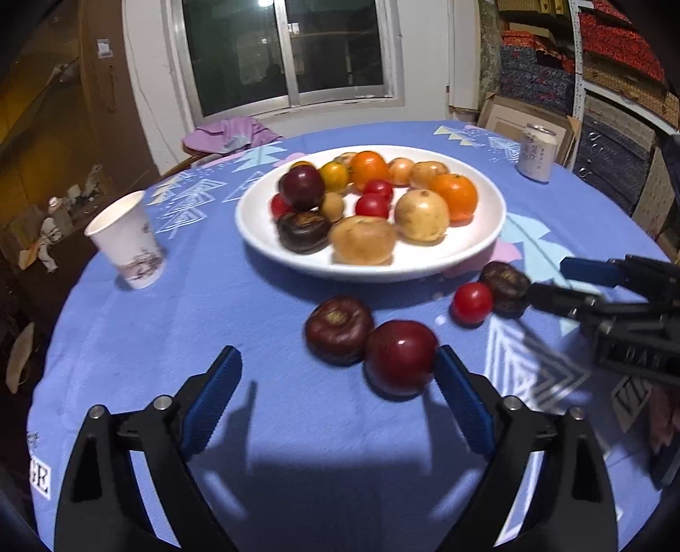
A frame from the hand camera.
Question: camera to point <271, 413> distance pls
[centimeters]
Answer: About 12.8cm.

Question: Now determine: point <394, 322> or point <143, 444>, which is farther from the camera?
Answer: Point <394, 322> is deeper.

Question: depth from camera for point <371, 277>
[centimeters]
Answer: 15.1cm.

